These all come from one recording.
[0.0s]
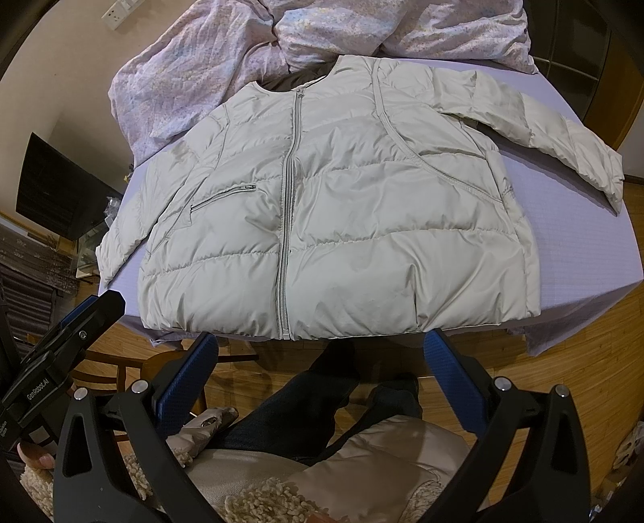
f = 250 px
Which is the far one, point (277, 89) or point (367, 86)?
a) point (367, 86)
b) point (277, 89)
b
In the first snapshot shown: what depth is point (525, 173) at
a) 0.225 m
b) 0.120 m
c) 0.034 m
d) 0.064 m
a
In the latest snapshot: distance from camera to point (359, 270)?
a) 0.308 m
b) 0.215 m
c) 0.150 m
b
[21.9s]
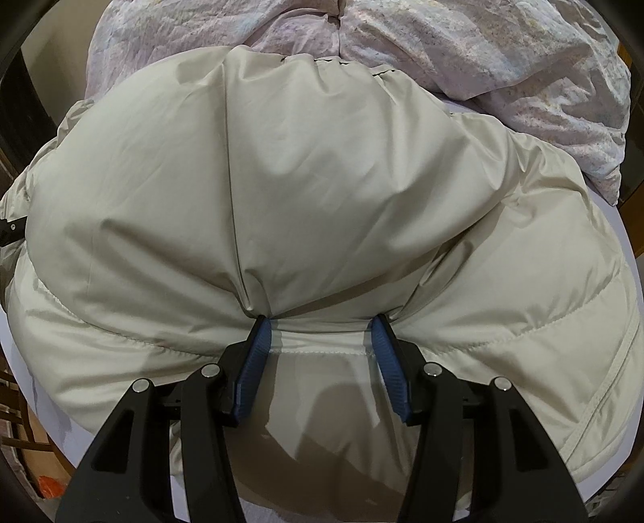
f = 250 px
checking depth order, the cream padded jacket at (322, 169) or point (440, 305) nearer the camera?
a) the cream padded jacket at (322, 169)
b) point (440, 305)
a
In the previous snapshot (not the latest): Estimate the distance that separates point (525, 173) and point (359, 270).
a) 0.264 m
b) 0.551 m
a
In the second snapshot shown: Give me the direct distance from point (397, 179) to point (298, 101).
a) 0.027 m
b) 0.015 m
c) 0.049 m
c
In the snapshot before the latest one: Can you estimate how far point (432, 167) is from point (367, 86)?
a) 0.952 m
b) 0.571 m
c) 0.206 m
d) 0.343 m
c
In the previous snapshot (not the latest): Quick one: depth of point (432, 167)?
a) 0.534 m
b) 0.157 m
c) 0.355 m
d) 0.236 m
d
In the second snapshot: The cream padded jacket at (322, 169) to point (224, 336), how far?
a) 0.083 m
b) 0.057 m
a
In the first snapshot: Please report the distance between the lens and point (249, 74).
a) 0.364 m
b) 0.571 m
a
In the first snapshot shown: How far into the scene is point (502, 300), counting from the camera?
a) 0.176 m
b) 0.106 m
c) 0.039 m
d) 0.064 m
a
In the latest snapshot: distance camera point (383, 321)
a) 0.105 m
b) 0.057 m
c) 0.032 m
a
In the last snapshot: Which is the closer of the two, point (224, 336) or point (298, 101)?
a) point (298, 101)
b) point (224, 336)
a
